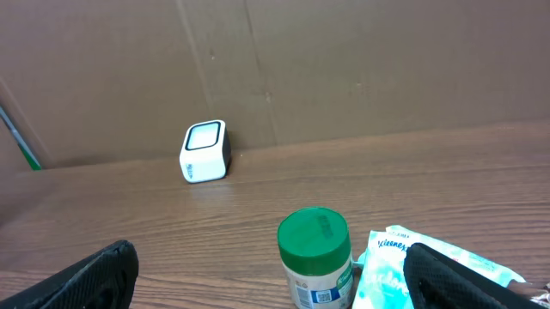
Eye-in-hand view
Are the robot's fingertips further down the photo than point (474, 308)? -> No.
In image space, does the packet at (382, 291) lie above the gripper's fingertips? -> No.
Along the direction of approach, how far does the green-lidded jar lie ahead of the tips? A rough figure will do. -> 0.11 metres in the pointing direction.
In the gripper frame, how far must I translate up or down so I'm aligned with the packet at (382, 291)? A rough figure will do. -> Move 0.13 metres down.
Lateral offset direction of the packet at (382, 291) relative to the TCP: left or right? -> My answer: right.
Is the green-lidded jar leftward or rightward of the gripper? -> For the green-lidded jar, it's right.
